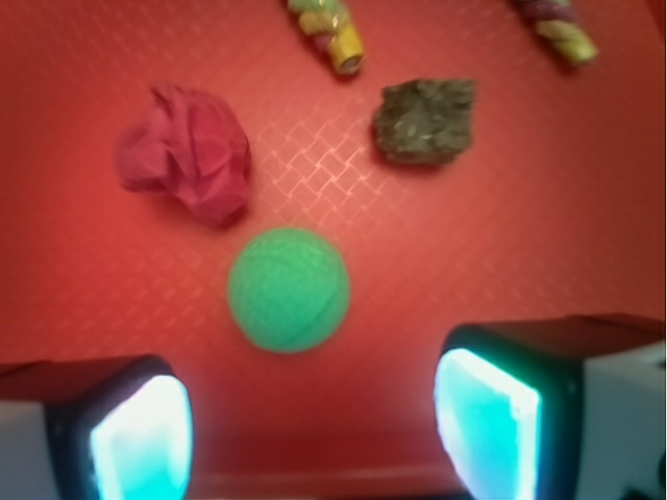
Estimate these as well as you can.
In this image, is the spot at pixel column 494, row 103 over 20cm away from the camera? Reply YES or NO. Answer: NO
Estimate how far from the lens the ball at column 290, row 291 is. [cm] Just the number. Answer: 9.8
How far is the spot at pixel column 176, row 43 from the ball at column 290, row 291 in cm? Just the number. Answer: 11.7
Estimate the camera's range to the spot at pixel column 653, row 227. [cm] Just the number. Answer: 14.1
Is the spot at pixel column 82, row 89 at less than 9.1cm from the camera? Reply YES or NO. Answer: NO
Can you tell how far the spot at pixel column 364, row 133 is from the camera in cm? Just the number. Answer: 13.7
